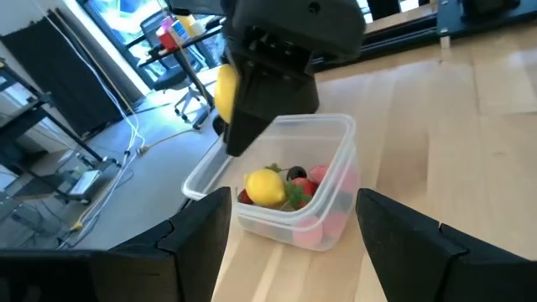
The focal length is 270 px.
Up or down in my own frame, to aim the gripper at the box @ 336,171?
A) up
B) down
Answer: B
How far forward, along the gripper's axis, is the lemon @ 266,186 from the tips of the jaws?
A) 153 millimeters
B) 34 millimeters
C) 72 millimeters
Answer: A
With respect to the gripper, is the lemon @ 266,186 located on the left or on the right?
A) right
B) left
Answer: B
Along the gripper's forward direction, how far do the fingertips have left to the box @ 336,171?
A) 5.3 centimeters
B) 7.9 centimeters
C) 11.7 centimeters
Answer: C
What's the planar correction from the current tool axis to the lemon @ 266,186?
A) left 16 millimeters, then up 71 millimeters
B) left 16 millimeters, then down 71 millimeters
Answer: B
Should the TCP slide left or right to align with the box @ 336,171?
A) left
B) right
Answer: B
